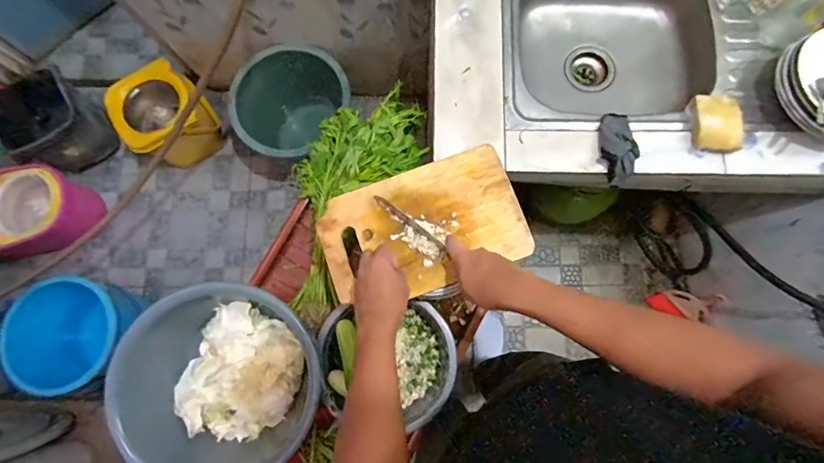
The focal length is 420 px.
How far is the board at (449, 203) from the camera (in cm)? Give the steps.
Endpoints: (327, 264), (516, 196)
Real size ≈ 29.6 cm
Apparent size = √((516 - 327)² + (264 - 196)²) = 201 px
Depth = focal length · real size / apparent size = 420 · 29.6 / 201 = 61.9 cm
